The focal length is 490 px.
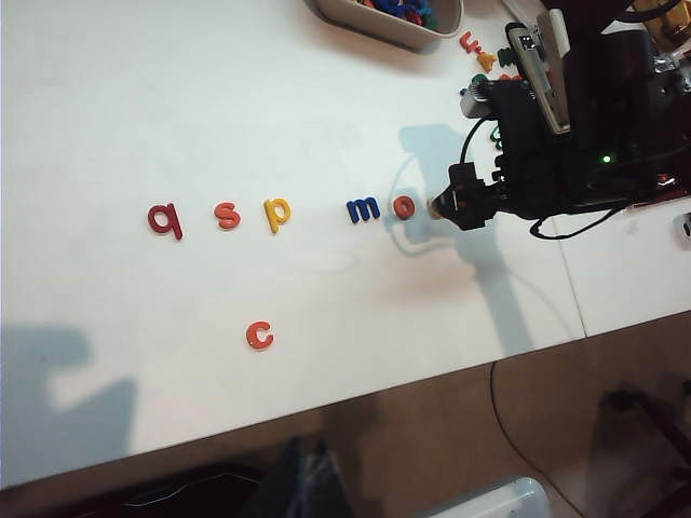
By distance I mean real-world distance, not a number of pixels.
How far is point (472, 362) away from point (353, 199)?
0.22 m

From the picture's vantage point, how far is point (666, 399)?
69.33 inches

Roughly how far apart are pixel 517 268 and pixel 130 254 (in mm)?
422

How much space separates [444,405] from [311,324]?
995 millimetres

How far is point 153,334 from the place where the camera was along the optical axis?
0.40 m

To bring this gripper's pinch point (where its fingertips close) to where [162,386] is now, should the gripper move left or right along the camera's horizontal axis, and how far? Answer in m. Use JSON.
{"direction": "left", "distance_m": 0.143}

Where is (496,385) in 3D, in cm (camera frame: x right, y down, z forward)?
(41.4, 36.8, 144.1)

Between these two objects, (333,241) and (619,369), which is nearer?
(333,241)

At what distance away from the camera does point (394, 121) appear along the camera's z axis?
22.12 inches

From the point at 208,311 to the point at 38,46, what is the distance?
0.871 feet

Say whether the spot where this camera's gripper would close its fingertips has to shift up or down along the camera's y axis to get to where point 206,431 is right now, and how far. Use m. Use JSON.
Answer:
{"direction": "down", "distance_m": 0.100}

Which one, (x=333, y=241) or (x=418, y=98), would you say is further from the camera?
(x=418, y=98)

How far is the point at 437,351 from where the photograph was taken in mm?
510

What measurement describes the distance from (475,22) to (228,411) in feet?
1.91

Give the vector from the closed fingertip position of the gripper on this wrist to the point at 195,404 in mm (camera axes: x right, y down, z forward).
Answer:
(-119, 79, 303)

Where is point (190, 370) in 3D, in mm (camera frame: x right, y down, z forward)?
(-134, 90, 403)

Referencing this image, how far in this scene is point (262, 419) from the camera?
0.42 metres

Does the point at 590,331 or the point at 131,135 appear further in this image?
the point at 590,331

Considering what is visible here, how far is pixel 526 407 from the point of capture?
1.47 metres

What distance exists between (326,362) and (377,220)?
15.9 centimetres

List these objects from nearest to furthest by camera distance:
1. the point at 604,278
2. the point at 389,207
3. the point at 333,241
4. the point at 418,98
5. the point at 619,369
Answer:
the point at 333,241 < the point at 389,207 < the point at 418,98 < the point at 604,278 < the point at 619,369

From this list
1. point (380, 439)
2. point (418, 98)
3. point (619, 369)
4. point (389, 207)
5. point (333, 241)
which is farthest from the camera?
point (619, 369)

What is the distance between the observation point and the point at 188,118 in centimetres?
45.5

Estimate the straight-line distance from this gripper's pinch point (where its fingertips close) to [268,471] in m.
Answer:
1.12

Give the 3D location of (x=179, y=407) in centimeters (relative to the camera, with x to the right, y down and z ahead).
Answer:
(-13.9, 11.7, 39.2)

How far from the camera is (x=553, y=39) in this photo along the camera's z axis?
2.096 feet

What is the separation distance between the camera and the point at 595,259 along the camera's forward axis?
652 millimetres
